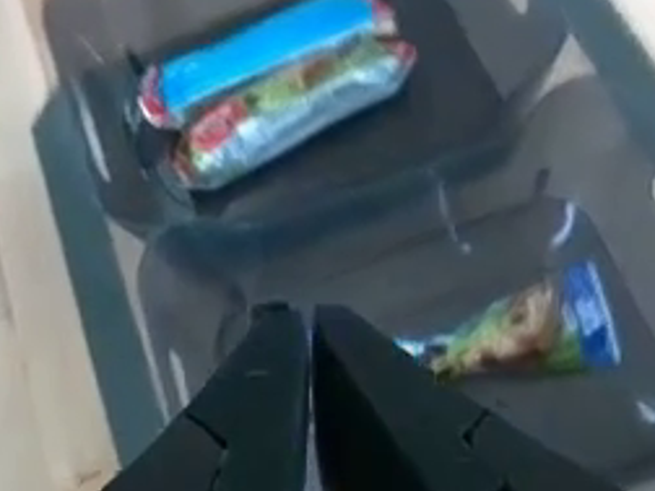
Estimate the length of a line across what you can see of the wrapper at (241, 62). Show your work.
True span ≈ 13.2 cm
Edge pixels: (139, 107), (382, 0)
Apparent span = √((382 − 139)² + (107 − 0)²) = 266 px
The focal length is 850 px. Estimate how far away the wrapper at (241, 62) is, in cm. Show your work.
Distance = focal length × true span ÷ apparent span = 850 × 13.2 ÷ 266 = 42.2 cm
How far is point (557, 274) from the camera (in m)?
0.339
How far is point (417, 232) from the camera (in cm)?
37.7
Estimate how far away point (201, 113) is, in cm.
40.0
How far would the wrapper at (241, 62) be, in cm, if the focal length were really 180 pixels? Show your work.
Distance = focal length × true span ÷ apparent span = 180 × 13.2 ÷ 266 = 8.9 cm
